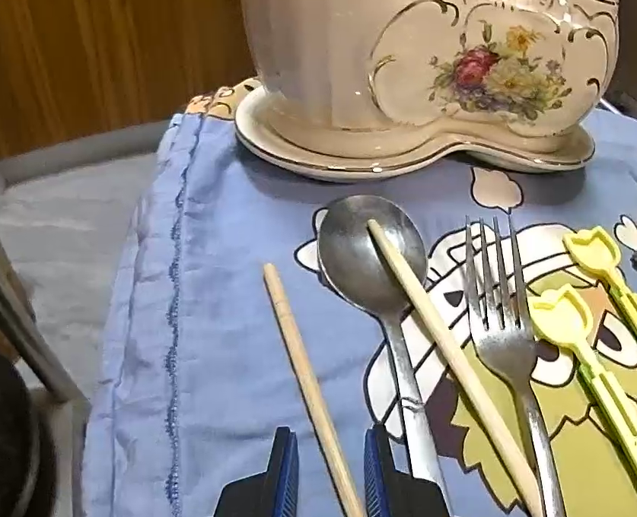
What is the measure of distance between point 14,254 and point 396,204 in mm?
1001

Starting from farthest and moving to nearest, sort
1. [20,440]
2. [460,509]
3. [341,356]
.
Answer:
[20,440]
[341,356]
[460,509]

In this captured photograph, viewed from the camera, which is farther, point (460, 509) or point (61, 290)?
point (61, 290)

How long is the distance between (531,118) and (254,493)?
7.30 inches

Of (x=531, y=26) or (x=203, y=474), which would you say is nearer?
(x=203, y=474)

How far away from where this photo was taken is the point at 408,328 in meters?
0.15

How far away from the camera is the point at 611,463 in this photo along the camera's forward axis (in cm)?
11.9

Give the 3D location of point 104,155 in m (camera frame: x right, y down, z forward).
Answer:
(-0.548, -0.281, 1.107)

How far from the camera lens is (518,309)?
0.528 feet

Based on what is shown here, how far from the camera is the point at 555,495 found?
110 mm

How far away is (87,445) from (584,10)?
0.24 m

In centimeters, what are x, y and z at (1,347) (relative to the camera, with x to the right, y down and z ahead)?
(-51.6, 12.3, 62.7)

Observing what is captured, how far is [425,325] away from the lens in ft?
0.51

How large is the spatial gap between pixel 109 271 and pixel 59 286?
0.360ft

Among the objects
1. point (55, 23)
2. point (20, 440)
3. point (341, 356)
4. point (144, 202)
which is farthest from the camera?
point (55, 23)

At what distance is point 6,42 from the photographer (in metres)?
0.80

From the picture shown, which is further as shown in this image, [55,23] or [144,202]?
[55,23]

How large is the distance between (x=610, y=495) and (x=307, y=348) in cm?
11.1

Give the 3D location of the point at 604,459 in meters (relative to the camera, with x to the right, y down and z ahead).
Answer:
(0.093, 0.062, 0.121)

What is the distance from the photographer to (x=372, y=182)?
20.6 cm

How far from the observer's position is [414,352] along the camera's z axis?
0.486ft

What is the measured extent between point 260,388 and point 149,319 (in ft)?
0.15

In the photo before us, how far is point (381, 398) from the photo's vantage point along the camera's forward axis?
136 mm
